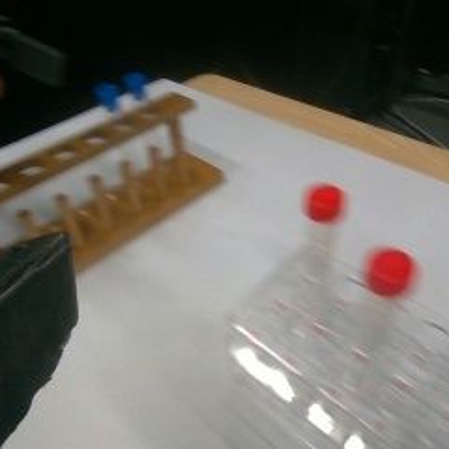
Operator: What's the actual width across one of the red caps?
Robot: 1.9 centimetres
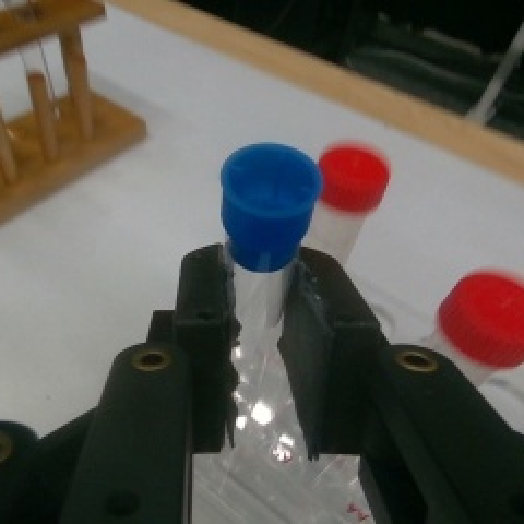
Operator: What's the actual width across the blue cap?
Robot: 1.2 centimetres
